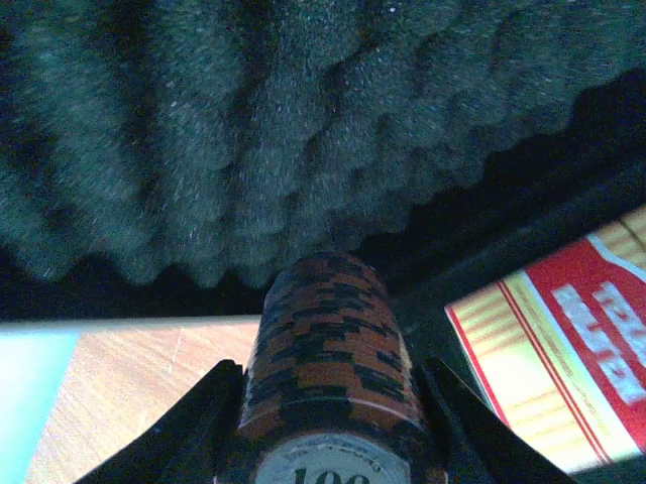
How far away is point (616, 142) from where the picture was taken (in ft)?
0.43

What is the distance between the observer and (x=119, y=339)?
1.198ft

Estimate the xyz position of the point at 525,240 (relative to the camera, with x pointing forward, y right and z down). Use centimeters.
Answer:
(14.9, 7.6, 0.0)

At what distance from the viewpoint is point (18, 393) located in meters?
0.42

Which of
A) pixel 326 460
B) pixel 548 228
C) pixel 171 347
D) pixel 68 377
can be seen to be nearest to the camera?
pixel 326 460

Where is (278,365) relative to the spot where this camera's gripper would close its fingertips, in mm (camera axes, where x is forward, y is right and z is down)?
(-20, -10, -10)

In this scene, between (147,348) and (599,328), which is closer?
(599,328)

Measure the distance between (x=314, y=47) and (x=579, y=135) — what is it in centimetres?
10.6

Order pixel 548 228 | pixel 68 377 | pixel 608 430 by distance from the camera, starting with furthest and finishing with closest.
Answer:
pixel 68 377 > pixel 548 228 > pixel 608 430

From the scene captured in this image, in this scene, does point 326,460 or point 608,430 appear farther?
point 608,430

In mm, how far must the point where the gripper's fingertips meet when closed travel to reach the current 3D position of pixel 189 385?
228

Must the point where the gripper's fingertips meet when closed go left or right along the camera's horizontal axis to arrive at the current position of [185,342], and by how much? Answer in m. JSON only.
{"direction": "left", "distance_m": 0.108}

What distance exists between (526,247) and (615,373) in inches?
1.95

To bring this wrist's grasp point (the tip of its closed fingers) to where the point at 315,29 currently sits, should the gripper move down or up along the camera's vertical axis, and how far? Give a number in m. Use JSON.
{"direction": "up", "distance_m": 0.076}

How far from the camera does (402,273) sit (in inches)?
6.54

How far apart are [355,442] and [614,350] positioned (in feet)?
0.37

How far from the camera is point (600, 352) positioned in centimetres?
12.9

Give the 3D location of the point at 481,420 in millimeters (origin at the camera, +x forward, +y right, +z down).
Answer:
(64, 26, 29)

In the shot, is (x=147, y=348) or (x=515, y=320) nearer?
(x=515, y=320)

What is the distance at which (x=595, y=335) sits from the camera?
5.17 inches

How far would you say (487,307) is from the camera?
0.15 meters

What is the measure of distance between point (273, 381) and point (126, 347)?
0.34 m

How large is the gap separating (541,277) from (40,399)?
0.50 metres

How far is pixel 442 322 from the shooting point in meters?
0.16

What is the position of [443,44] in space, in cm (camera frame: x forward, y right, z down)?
(9.2, 2.8, -4.6)

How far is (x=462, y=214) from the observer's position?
0.15m

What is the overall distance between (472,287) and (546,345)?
0.03m
